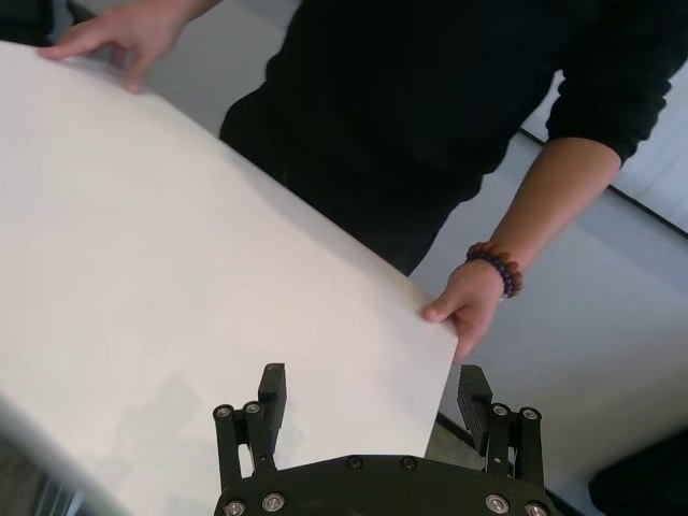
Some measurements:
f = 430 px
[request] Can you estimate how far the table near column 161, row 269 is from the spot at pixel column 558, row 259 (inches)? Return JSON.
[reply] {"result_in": 50.1}
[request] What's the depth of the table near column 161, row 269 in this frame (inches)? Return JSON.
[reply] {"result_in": 12.0}
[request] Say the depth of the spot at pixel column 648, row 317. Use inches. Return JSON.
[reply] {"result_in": 49.5}
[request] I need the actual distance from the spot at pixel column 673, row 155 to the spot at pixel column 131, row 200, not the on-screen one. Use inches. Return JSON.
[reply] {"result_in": 51.2}
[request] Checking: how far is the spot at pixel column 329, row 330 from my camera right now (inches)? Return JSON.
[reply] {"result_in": 14.3}
